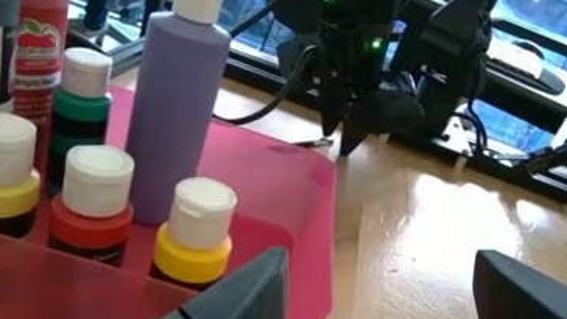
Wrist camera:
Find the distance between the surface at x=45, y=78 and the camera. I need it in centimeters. 33.4 cm
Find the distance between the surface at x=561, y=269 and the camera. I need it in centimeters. 48.1 cm
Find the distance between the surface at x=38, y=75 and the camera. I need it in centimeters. 33.0 cm
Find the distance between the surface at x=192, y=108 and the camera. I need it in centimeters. 32.0 cm
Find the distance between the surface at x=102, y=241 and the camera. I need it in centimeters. 22.7 cm
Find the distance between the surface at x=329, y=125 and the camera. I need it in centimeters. 57.9 cm
